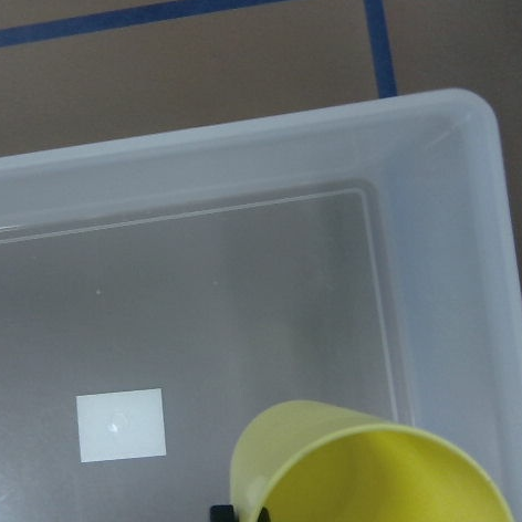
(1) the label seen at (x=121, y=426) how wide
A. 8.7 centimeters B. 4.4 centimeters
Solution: B
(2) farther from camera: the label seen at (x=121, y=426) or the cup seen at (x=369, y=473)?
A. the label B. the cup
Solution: A
